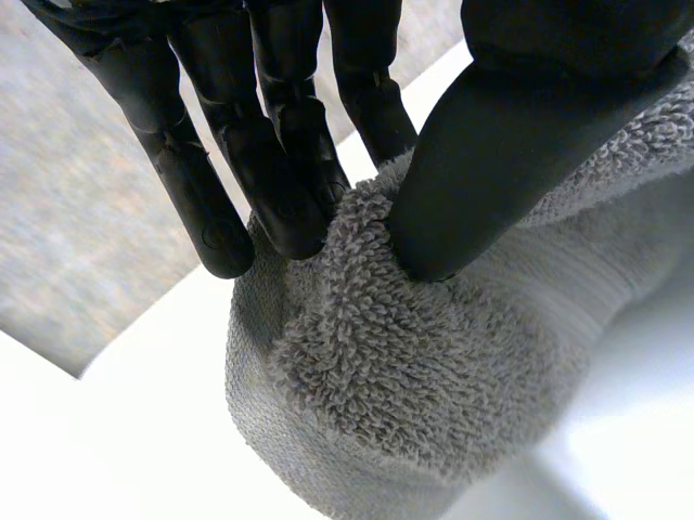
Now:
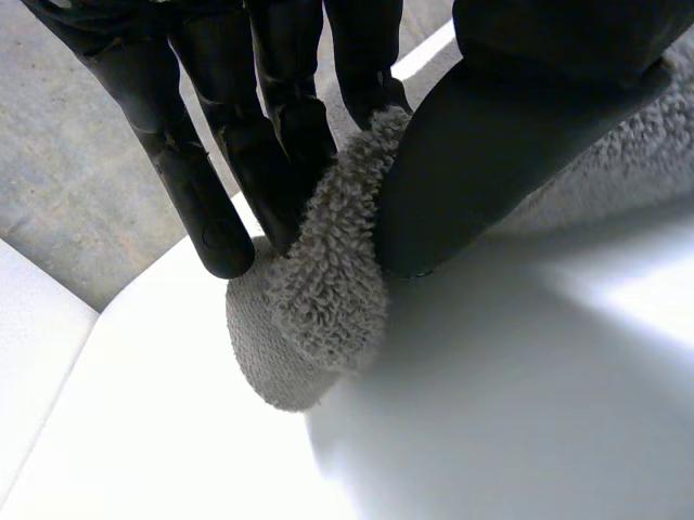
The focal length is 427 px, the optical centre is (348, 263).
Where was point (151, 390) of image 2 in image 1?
[142, 444]
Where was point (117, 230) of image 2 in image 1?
[92, 310]
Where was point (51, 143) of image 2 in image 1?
[37, 247]
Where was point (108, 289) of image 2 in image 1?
[83, 358]
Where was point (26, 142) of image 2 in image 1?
[16, 248]
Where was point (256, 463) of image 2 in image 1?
[218, 482]
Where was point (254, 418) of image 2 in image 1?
[215, 458]
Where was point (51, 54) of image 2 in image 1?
[39, 181]
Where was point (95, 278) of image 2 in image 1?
[72, 350]
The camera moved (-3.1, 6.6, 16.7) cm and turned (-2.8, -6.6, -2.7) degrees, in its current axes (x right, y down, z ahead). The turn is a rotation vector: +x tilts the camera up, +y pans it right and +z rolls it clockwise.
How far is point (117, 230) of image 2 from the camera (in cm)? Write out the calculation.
Same point in image 1: (92, 310)
Lens distortion: small
With the camera's turn undone = (92, 310) rotated by (2.8, 6.6, 2.7) degrees = (154, 277)
Disparity in y = 277 - 230 = 47 px
Pixels from centre = 277 - 263 = 14 px
Depth = (focal length * move down - pixels from centre * move ahead) / disparity = (427 * 6.6 - 14 * 16.7) / 47 = (2818.2 - 233.8) / 47 = 2584.4 / 47 = 55.0 cm
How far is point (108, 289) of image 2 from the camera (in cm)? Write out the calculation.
Same point in image 1: (83, 358)
Lens distortion: small
With the camera's turn undone = (83, 358) rotated by (2.8, 6.6, 2.7) degrees = (145, 321)
Disparity in x = 145 - 108 = 37 px
Pixels from centre = 145 - 348 = -203 px
Depth = (focal length * move right - pixels from centre * move ahead) / disparity = (427 * (-3.1) - (-203) * 16.7) / 37 = (-1323.7 - (-3390.1)) / 37 = 2066.4 / 37 = 55.8 cm
